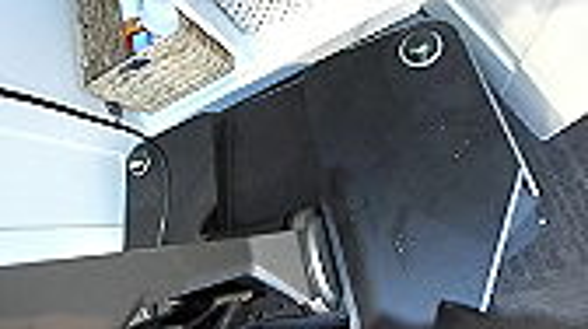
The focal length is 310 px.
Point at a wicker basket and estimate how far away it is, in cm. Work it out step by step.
Pixel: (145, 82)
Opposite edges: (82, 44), (214, 77)
Apparent span = sqrt((214 - 82)**2 + (77 - 44)**2) = 136 px
Actual span ~ 35.3 cm
Depth = focal length * actual span / apparent span = 310 * 35.3 / 136 = 80.5 cm
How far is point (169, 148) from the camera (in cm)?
60.4
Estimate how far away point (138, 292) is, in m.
0.164
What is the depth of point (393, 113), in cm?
42.7
